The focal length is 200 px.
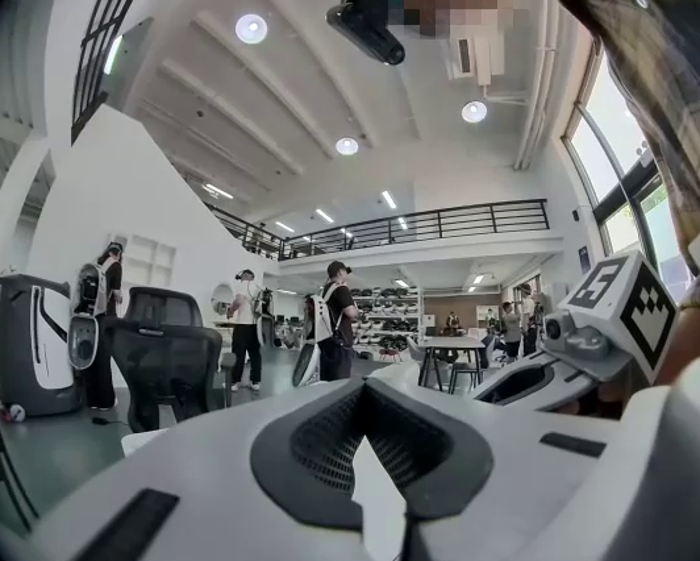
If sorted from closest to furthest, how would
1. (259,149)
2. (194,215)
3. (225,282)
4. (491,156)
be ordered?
(194,215) < (225,282) < (491,156) < (259,149)

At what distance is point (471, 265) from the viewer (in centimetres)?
473.0

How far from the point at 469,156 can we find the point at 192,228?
627.9 cm

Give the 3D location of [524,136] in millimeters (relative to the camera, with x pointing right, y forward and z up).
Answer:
(3560, 2706, 3048)

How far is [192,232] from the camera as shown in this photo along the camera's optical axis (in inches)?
107.97

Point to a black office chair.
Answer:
(161, 343)

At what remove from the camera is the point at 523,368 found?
136mm

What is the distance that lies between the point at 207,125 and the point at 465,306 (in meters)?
10.173

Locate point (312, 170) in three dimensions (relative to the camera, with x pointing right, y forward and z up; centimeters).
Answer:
(-122.3, 585.1, 350.3)

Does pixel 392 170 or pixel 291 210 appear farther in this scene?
pixel 291 210

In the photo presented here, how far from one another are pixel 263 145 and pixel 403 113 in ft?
12.494

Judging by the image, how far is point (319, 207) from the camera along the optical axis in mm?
6147

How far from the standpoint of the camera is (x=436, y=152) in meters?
4.506

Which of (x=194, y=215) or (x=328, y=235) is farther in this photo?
(x=328, y=235)

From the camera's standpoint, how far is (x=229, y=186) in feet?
19.670

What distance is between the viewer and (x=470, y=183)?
13.691 feet

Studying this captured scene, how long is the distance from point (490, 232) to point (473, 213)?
625 mm

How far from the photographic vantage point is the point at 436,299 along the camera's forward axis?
7.412 metres
